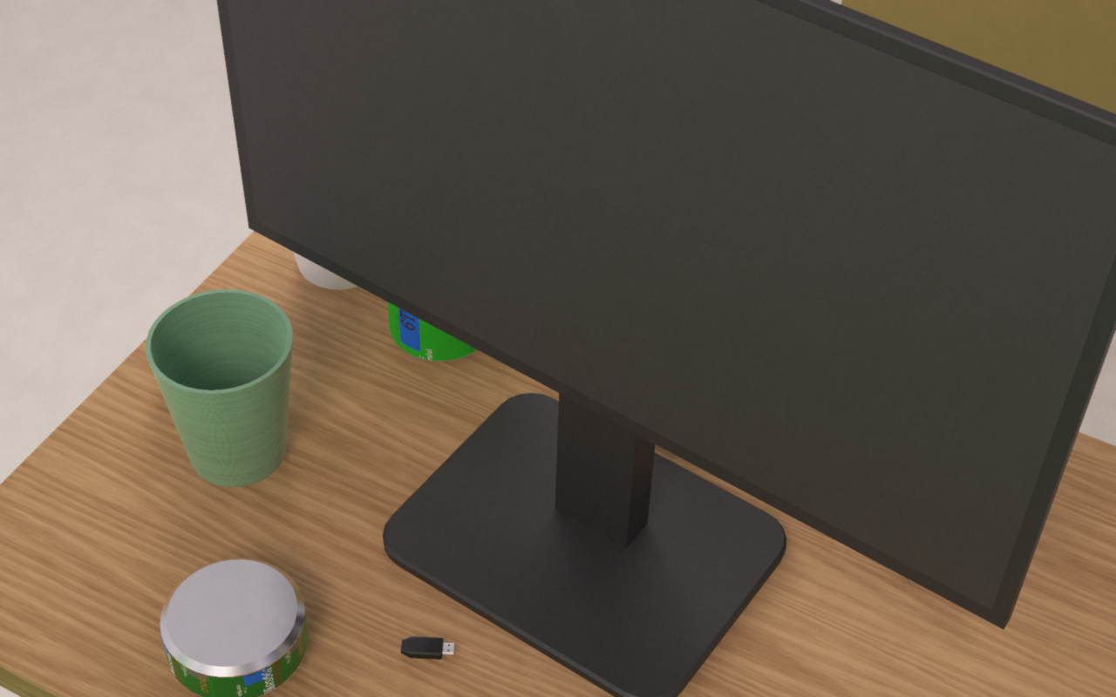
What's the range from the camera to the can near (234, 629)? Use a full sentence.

The can near (234, 629) is at a depth of 1.02 m.

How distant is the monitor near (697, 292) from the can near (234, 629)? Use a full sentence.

The monitor near (697, 292) lies at a distance from the can near (234, 629) of about 0.35 m.

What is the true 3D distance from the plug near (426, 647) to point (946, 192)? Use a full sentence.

A string stretched from the plug near (426, 647) to point (946, 192) would measure 0.46 m.

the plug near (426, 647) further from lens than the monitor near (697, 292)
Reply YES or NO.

YES

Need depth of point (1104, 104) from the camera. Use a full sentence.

The distance from the camera to point (1104, 104) is 2.32 m.

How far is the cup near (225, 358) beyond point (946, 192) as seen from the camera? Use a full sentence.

In this image, the cup near (225, 358) is behind point (946, 192) by roughly 0.39 m.

